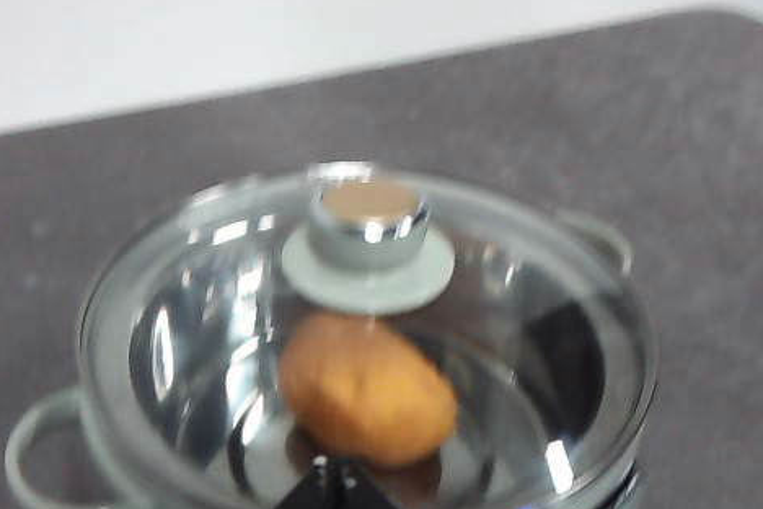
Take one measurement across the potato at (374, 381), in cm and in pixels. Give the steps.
Real size ≈ 6.6 cm
Opposite edges: (315, 440), (411, 345)
Size in pixels = √((411 - 315)² + (440 - 345)²) = 135 px
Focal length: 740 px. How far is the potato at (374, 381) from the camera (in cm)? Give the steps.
Depth = focal length × real size / size in pixels = 740 × 6.6 / 135 = 36.2 cm
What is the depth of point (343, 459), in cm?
13.3
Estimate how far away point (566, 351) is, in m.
0.355
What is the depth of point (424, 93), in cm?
80.0
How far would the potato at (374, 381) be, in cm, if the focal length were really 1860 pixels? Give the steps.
Depth = focal length × real size / size in pixels = 1860 × 6.6 / 135 = 90.9 cm
